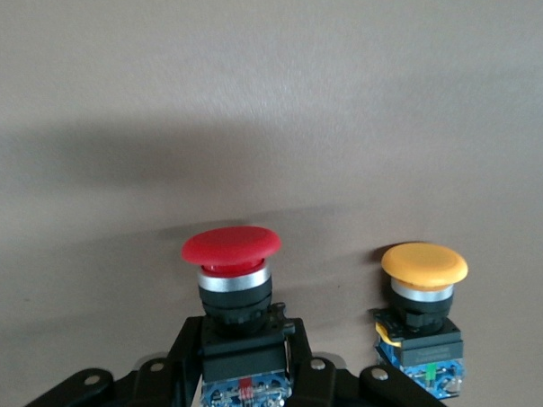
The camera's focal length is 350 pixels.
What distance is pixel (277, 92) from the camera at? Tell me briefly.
15.9 centimetres from the camera.
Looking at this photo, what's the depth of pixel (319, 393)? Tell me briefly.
Looks like 9.5 centimetres.
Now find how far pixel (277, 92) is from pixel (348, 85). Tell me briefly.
Just about 3.4 centimetres.
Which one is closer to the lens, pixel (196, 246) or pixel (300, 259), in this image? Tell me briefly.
Going with pixel (196, 246).
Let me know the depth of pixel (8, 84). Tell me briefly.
14.3 centimetres from the camera.
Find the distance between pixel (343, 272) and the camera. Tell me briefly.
Roughly 18.2 centimetres from the viewpoint.
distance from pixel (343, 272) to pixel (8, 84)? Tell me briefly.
Roughly 17.5 centimetres.
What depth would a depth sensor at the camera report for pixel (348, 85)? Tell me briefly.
I'd say 16.3 centimetres.
